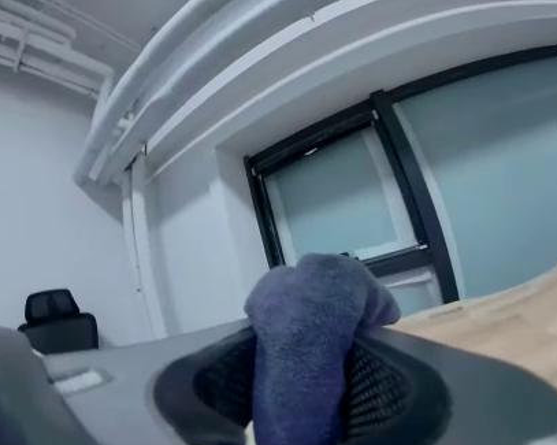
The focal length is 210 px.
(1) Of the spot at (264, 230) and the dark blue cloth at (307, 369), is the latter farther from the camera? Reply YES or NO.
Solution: NO.
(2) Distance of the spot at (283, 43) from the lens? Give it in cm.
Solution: Approx. 80.5 centimetres.
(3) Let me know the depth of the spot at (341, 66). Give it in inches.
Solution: Approx. 31.4 inches.
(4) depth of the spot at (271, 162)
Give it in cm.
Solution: Approx. 130.6 centimetres.
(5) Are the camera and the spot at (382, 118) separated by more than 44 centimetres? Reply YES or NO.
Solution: YES.
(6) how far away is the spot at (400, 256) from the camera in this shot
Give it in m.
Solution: Approx. 0.921 metres.
